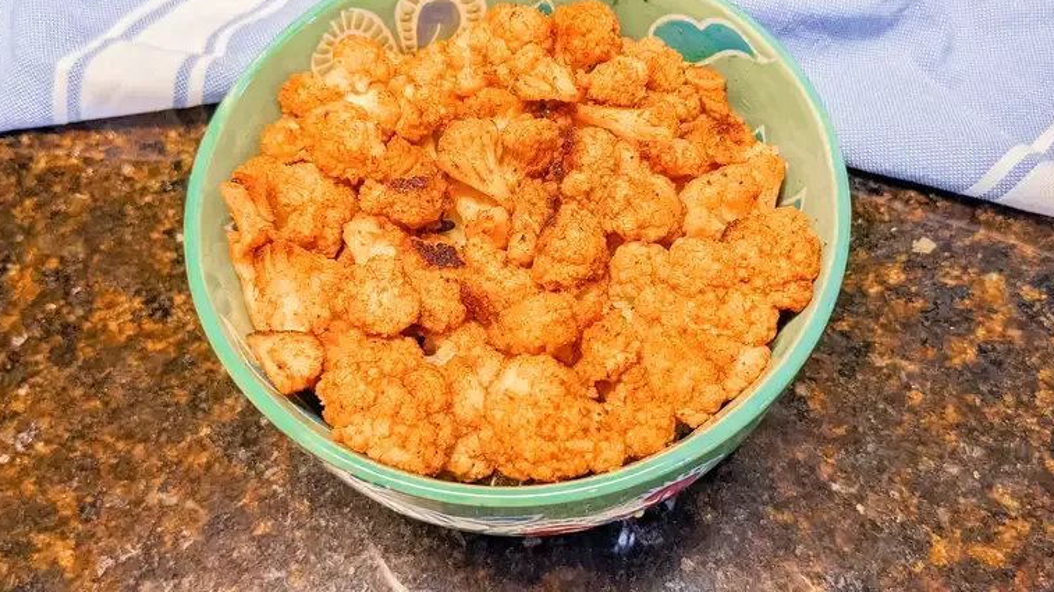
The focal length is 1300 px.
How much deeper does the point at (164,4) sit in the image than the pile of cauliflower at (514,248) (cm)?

11.2

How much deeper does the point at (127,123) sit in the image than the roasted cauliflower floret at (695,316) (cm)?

11.8

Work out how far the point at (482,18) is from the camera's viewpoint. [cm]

40.3

